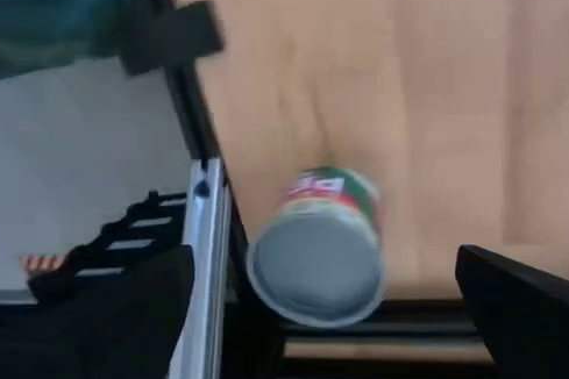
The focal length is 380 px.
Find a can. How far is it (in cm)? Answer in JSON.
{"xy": [314, 259], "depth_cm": 17.0}
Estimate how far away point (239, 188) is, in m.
0.224
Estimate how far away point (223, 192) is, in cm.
22.3
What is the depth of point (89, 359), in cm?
6.1
